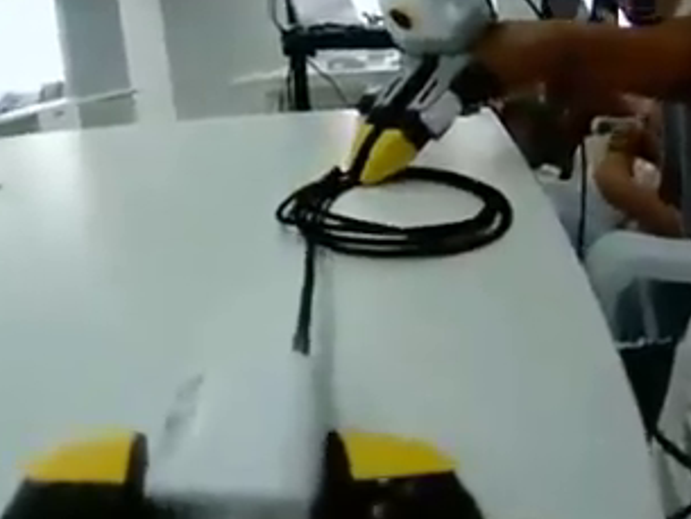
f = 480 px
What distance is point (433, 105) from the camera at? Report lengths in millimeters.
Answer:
355 millimeters
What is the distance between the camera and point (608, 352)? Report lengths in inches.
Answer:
6.5 inches
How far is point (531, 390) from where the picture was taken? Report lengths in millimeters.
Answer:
153 millimeters
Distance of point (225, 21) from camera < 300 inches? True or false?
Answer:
true
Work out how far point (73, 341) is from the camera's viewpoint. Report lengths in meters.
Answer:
0.183 meters
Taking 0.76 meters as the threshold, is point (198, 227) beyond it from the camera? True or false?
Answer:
false
